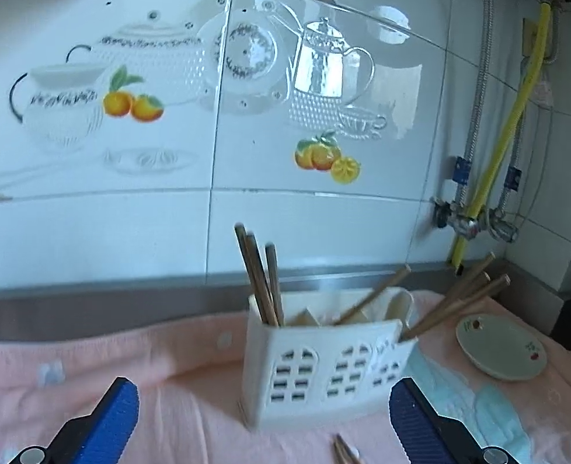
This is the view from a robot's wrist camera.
**Question:** I'd like the distance from the camera to the spot at (538, 268). Roughly is fine. Tell me briefly.
**Answer:** The camera depth at the spot at (538, 268) is 63 centimeters.

**Question:** What's the length of the vector from the white plastic utensil caddy seen at (328, 369) to the spot at (288, 264)? Roughly is fine. Use a full sentence.
**Answer:** Taking depth into account, the white plastic utensil caddy seen at (328, 369) and the spot at (288, 264) are 18 centimeters apart.

**Question:** The small pale dish seen at (500, 347) and the white tiled wall seen at (155, 212): which is further from the camera? Use a full sentence.
**Answer:** As for the small pale dish seen at (500, 347) and the white tiled wall seen at (155, 212), the farther away is the small pale dish.

**Question:** Which is nearer in depth, the spot at (288, 264) or the white plastic utensil caddy seen at (328, 369)? Use a full sentence.
**Answer:** In the depth comparison of the spot at (288, 264) and the white plastic utensil caddy seen at (328, 369), the closer one is the white plastic utensil caddy seen at (328, 369).

**Question:** Which would the camera see as farther away: the spot at (261, 82) or the spot at (471, 374)? Use a full sentence.
**Answer:** Checking the spot at (261, 82) against the spot at (471, 374), the farther from the camera turns out to be the spot at (471, 374).

**Question:** Distance from camera: which is greater, the spot at (343, 244) or the spot at (160, 457)? Use a full sentence.
**Answer:** Looking at the spot at (343, 244) and the spot at (160, 457), the one further back is the spot at (343, 244).

**Question:** From the camera, how far is the spot at (242, 282)? Roughly is fine. Use a full sentence.
**Answer:** Along the camera's viewing axis, the spot at (242, 282) is 44 centimeters out.

**Question:** Between the white tiled wall seen at (155, 212) and the small pale dish seen at (500, 347), how far is it? Roughly is fine. Use a full sentence.
**Answer:** Between the small pale dish seen at (500, 347) and the white tiled wall seen at (155, 212), the distance is 60 centimeters.

